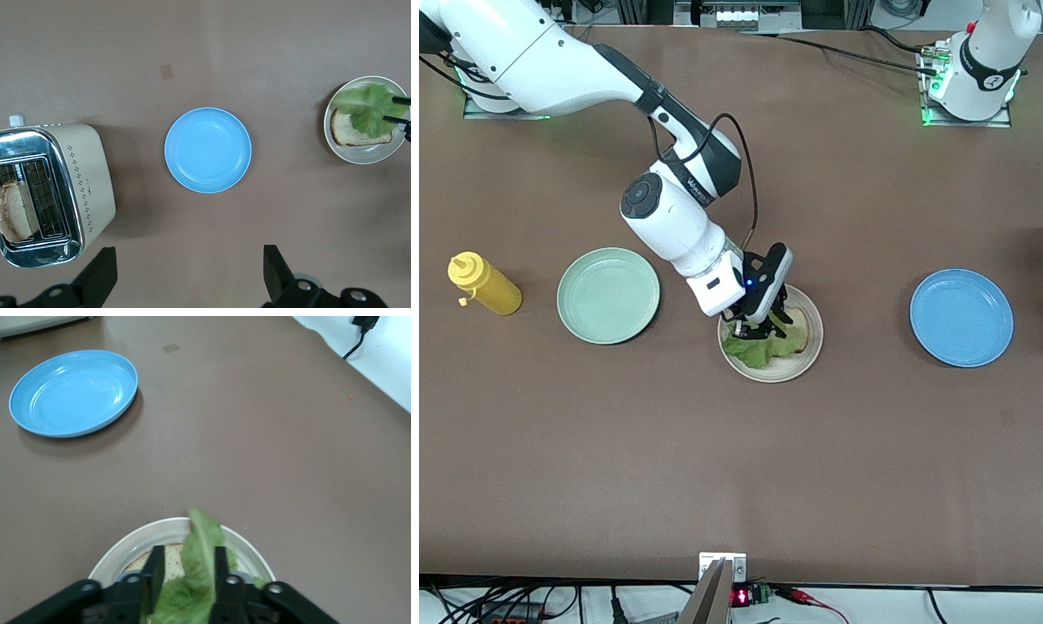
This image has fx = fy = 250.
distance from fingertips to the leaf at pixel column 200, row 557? Distance is 7.9 cm.
